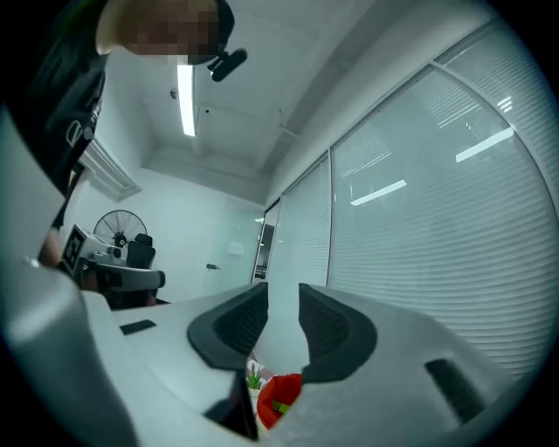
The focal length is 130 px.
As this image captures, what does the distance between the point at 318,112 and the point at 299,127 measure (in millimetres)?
489

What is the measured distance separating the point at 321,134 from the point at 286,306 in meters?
1.817

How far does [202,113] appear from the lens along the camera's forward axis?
169.3 centimetres

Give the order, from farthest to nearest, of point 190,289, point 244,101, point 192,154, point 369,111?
1. point 192,154
2. point 190,289
3. point 244,101
4. point 369,111

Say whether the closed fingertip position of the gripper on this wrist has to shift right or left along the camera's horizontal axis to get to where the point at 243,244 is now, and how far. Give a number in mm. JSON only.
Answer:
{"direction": "left", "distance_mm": 685}

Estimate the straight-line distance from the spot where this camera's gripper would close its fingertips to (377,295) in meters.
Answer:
0.606

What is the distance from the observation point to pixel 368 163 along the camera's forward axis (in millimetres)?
673

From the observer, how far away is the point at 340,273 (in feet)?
2.211

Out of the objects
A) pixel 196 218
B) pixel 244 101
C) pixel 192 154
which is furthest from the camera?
pixel 192 154

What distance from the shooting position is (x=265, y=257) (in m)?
2.478

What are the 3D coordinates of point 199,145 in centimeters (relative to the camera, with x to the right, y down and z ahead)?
(-166.1, -152.0, 223.2)

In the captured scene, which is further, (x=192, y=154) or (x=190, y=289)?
(x=192, y=154)

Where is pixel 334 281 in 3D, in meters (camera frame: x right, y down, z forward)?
(0.312, 0.364, 0.692)

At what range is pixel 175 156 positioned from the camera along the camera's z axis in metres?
2.240

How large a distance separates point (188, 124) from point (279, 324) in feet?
8.561

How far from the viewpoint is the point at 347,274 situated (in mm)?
629

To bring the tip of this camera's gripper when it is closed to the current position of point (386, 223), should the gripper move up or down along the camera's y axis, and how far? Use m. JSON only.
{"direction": "up", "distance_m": 0.036}

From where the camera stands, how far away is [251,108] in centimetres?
166.3

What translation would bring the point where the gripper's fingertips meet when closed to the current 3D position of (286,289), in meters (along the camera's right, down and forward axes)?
(0.058, 0.603, 1.031)

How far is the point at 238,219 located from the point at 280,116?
6.220 ft

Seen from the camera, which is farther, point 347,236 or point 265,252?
point 265,252

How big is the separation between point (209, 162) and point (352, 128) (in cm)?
277.6

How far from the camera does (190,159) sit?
2.380 meters

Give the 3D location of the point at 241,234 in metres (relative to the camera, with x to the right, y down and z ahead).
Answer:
(-0.730, 0.283, 2.385)

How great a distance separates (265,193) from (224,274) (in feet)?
6.075

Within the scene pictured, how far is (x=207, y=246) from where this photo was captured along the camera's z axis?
207.2 cm

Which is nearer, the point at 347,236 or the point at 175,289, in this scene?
the point at 347,236
